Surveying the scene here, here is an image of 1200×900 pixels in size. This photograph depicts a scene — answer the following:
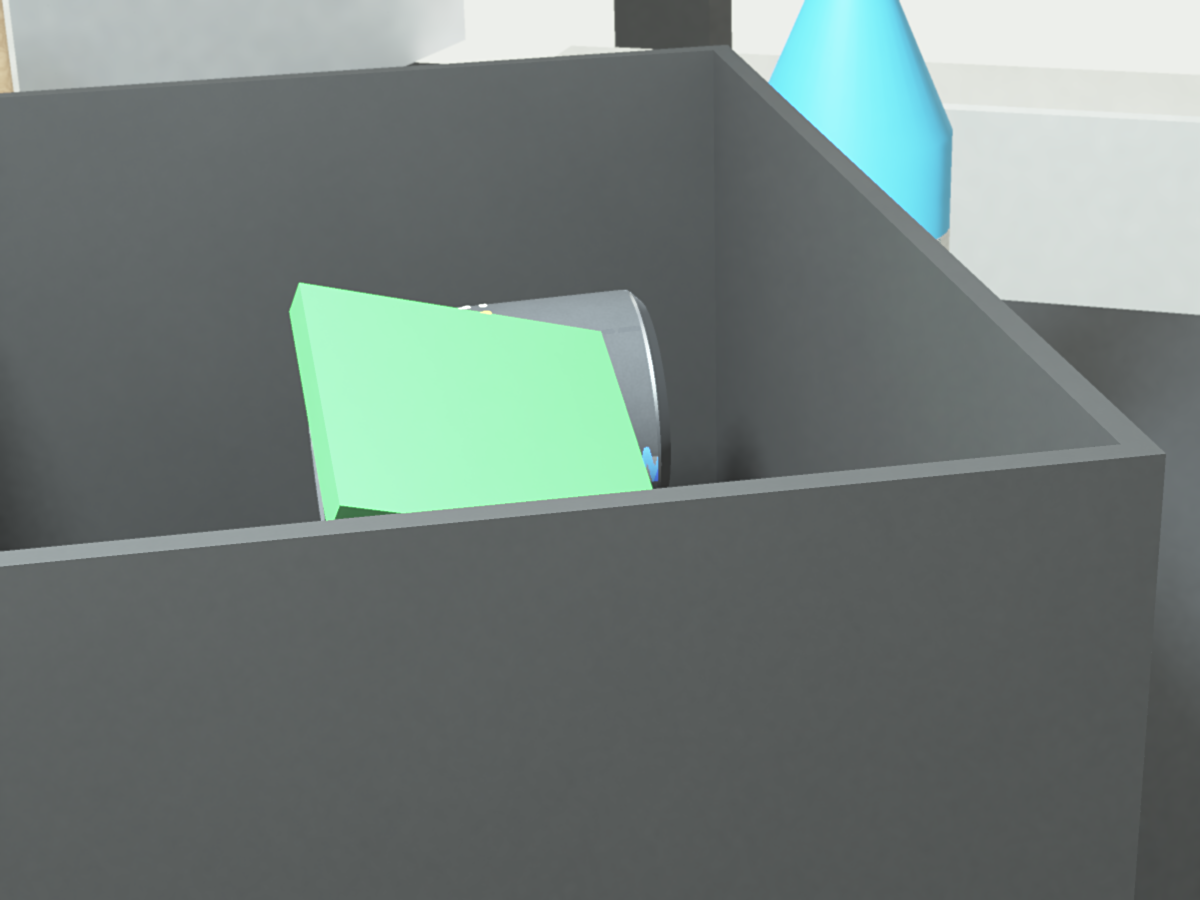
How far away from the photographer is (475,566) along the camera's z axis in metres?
0.462

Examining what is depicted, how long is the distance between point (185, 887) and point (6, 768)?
4.5 centimetres

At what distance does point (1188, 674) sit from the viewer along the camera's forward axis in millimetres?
852

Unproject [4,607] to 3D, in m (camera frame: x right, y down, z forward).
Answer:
(-0.115, 0.030, 0.447)

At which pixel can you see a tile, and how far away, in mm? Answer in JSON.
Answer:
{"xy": [455, 407], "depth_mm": 605}

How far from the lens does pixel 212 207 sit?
32.53 inches

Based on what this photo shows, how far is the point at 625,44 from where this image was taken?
3.095 metres

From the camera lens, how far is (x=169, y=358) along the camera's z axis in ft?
2.770

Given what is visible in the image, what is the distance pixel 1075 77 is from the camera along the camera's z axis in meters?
2.124

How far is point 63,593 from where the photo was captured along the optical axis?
448mm

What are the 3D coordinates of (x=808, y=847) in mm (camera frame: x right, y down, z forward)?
(45, 86, 501)

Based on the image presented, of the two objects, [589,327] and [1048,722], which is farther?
[589,327]

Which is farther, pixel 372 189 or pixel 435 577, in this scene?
pixel 372 189

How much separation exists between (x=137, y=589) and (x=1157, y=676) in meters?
0.501

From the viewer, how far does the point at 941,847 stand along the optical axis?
19.96 inches

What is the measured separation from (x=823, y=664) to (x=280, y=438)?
416mm

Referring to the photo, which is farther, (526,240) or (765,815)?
(526,240)

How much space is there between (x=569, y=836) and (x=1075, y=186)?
1632mm
